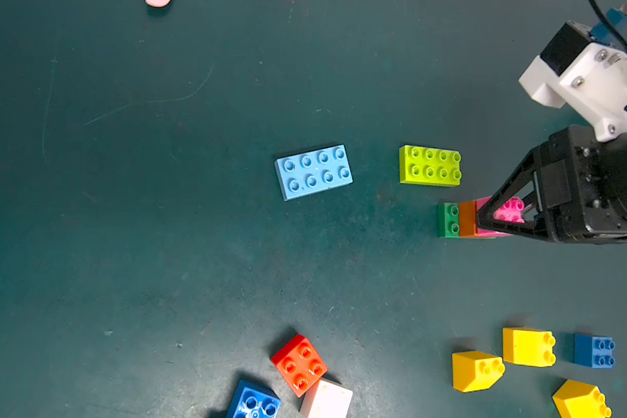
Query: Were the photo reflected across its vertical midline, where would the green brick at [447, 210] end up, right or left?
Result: left
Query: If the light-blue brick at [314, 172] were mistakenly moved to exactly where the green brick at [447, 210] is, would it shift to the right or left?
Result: right
